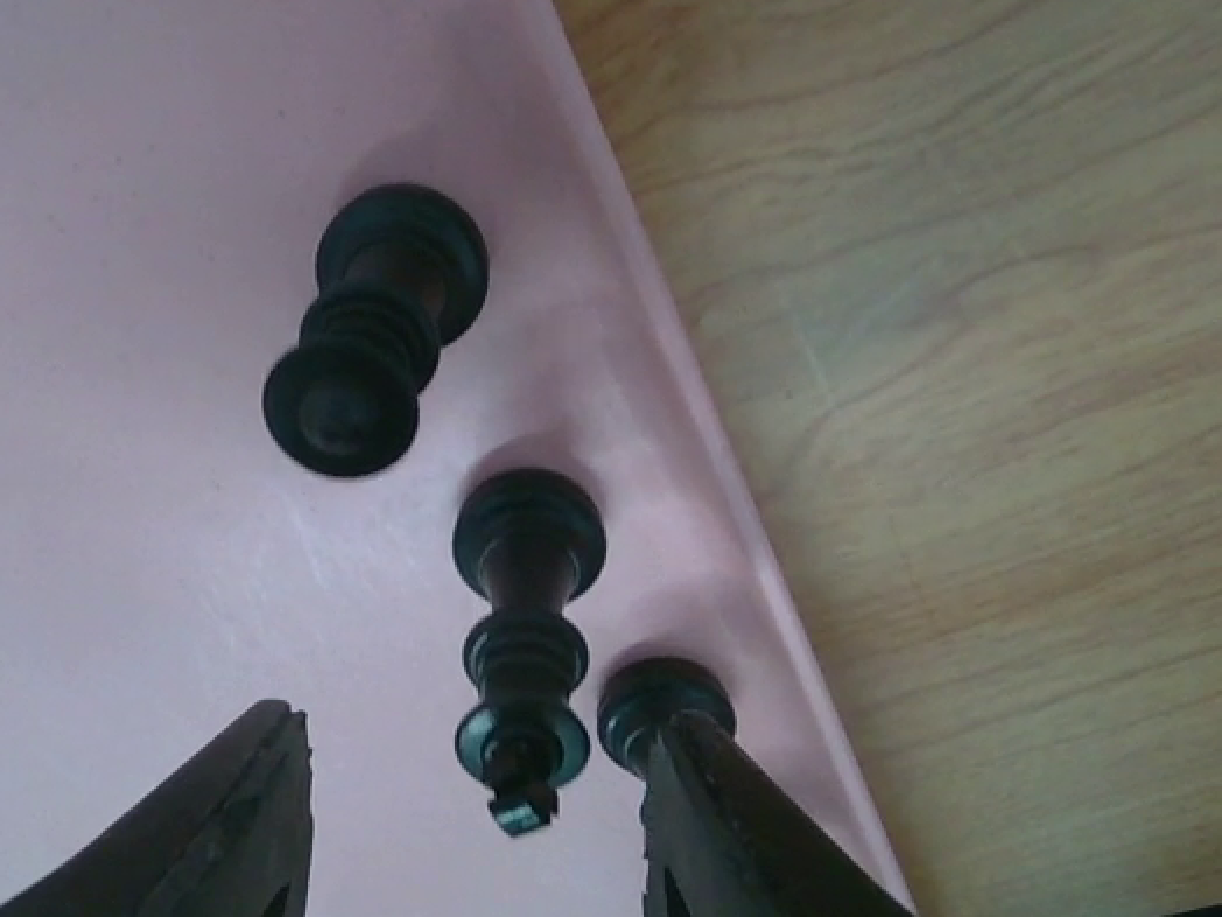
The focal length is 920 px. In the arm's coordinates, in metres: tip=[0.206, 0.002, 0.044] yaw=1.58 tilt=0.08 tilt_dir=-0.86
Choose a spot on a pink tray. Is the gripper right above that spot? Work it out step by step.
Pink tray: at (59, 120)
Spot straight below the gripper: (486, 758)
Error right in the image: about -0.049 m
Error up in the image: about 0.058 m
Image right, in the arm's axes = (cos(yaw), sin(yaw)) = (cos(1.58), sin(1.58)) = (-0.009, 1.000)
Image up, in the arm's axes = (-sin(yaw), cos(yaw)) = (-1.000, -0.009)
Move = error right * image right + error up * image up = -0.049 * (-0.009, 1.000) + 0.058 * (-1.000, -0.009) = (-0.058, -0.050) m
New position = tip + move = (0.206, 0.002) + (-0.058, -0.050) = (0.148, -0.048) m
Distance to move = sqrt((-0.058)^2 + (-0.050)^2) = 0.077 m
Lined up (within 0.02 m)? 0.077 >= 0.02, so no
